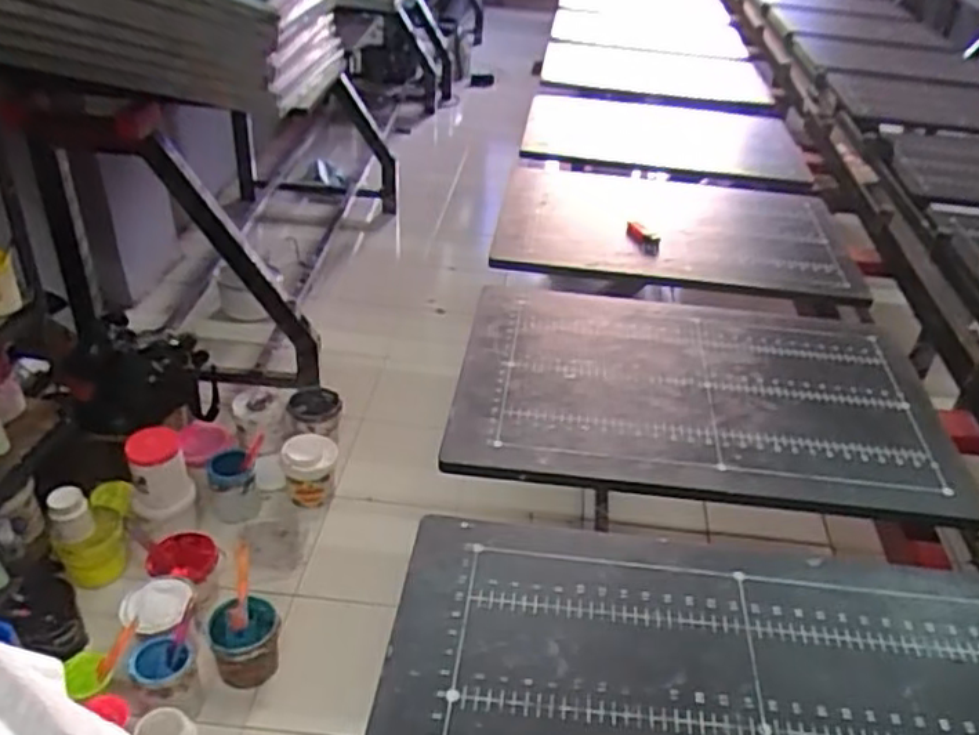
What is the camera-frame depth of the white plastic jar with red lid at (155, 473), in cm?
173.7
